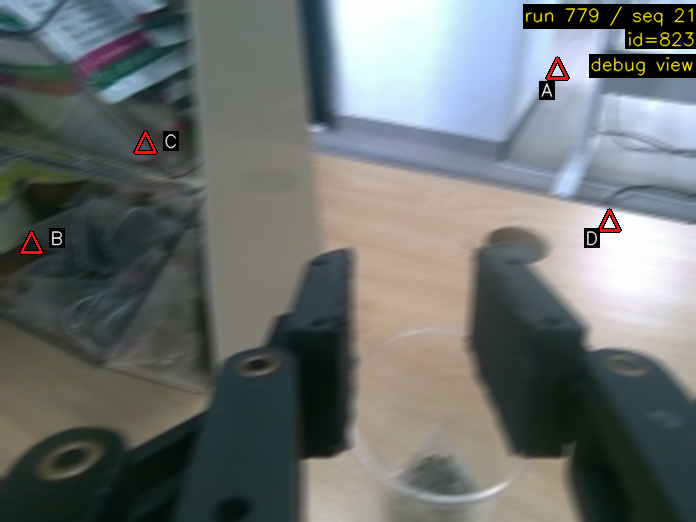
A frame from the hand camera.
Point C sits 210 mm from the camera.
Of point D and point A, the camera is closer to point D.
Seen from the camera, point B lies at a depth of 303 mm.
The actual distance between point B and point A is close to 2792 mm.
